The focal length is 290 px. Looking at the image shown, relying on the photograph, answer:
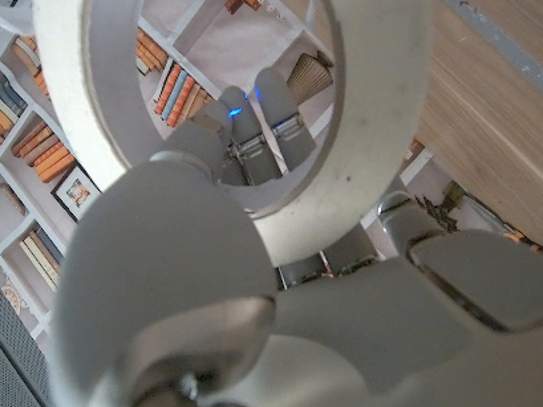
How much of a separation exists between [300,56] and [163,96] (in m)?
0.279

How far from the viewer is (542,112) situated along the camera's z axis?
30.5 cm

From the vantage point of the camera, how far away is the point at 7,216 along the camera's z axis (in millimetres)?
637

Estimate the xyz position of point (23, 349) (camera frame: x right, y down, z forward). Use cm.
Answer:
(-103.6, 55.9, 114.8)

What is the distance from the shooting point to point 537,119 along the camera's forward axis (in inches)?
12.44

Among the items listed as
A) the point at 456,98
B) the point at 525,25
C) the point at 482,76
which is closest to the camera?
the point at 525,25

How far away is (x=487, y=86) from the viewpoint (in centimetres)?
33.6

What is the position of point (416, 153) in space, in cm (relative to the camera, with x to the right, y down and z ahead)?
(25.1, -8.1, 53.5)

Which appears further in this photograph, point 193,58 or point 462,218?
point 193,58

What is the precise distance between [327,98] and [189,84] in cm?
27.1

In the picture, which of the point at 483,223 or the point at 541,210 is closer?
the point at 541,210

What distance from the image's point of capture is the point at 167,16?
0.597 metres

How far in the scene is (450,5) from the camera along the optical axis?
0.300m

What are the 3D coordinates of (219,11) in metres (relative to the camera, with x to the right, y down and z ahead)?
(-0.105, -0.348, 0.581)

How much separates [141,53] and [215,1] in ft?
0.590

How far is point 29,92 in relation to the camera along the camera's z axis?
2.100 feet

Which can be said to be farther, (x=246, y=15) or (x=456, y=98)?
(x=246, y=15)

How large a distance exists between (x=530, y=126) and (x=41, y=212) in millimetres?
838

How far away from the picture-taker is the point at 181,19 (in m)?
0.592

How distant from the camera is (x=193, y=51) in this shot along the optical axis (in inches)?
23.04

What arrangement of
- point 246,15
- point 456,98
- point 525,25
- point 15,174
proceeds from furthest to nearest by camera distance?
1. point 15,174
2. point 246,15
3. point 456,98
4. point 525,25

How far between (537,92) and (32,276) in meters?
0.878

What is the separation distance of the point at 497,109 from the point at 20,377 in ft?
5.317
